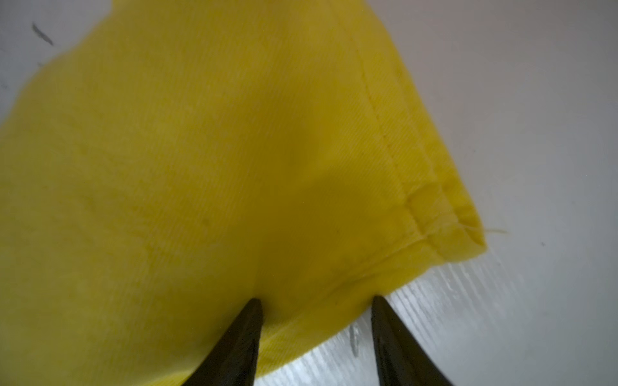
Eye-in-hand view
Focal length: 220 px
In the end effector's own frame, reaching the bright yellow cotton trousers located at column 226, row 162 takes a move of 0.04 m left, 0.06 m up and 0.02 m forward.
